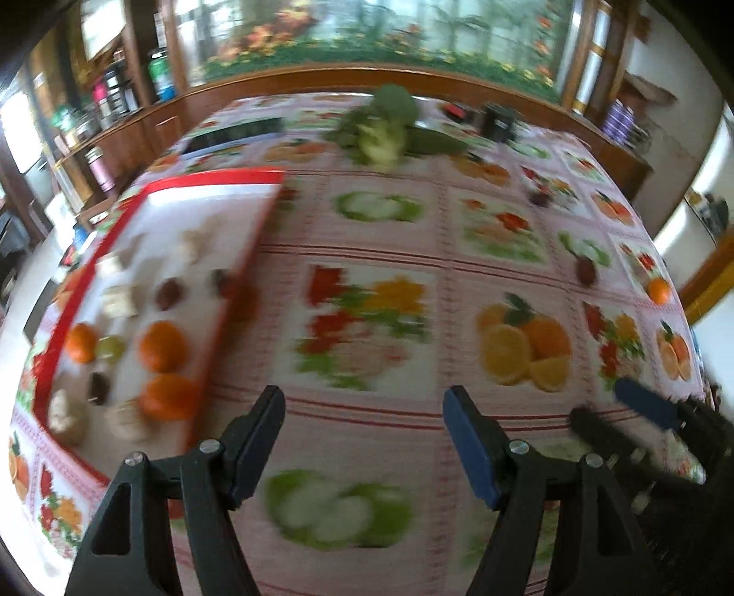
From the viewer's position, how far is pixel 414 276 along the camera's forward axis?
0.209 m

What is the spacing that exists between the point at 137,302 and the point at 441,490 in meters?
0.259

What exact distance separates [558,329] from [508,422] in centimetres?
9.3

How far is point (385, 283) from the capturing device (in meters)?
0.205

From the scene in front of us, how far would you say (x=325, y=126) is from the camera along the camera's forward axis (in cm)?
35.5

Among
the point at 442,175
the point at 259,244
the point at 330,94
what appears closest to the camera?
the point at 259,244

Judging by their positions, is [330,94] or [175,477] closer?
[175,477]

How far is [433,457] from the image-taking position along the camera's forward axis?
14.5cm

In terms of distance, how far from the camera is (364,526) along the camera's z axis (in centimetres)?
12.4

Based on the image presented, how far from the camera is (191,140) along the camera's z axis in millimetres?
336

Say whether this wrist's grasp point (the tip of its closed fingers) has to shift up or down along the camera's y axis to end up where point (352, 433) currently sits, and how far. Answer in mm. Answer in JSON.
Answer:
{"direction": "down", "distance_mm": 33}

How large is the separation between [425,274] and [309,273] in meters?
0.088

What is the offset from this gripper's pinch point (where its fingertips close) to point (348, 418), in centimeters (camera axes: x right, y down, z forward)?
(-0.8, 2.5, 2.6)

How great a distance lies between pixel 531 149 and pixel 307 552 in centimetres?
58.6

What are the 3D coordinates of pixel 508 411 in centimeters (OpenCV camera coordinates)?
(9.4, 6.2, 15.8)

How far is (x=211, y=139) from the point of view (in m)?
0.334

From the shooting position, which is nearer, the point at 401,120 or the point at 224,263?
the point at 224,263

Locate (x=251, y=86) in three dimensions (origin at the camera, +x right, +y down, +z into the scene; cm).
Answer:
(-47.5, -97.5, 83.2)

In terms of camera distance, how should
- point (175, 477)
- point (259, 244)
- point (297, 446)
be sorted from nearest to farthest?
point (175, 477) → point (297, 446) → point (259, 244)

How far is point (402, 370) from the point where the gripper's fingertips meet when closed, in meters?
0.048

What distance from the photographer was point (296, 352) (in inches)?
6.95

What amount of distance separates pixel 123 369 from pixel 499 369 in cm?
27.9

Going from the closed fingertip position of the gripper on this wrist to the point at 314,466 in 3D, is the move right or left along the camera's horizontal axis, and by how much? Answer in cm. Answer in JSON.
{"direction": "left", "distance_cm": 2.7}

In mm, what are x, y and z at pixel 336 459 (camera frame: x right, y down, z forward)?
(-15, 81, 144)

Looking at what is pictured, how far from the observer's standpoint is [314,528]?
12.2 cm

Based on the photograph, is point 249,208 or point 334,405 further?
point 249,208

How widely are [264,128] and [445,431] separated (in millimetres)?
447
